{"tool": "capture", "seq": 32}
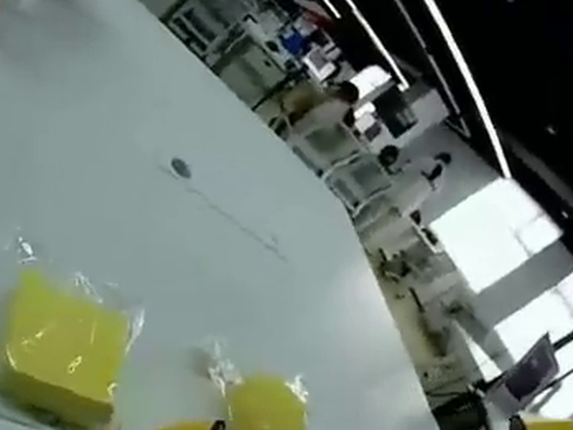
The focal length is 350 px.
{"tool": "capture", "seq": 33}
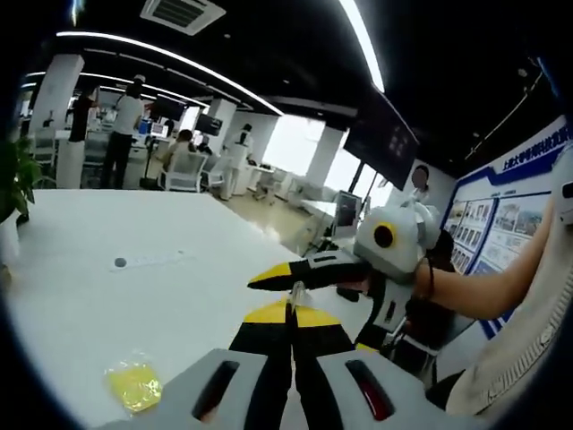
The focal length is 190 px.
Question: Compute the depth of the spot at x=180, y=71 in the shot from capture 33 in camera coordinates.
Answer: 346cm.

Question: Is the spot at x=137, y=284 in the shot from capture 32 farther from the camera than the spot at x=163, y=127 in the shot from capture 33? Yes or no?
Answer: No.

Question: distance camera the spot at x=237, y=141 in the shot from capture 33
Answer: 328cm.

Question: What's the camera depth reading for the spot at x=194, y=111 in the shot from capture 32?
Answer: 70cm.

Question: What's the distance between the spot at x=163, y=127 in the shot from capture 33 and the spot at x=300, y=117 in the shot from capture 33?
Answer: 406cm.

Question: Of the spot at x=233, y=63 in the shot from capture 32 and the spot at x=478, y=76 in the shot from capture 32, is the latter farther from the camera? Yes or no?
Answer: Yes.

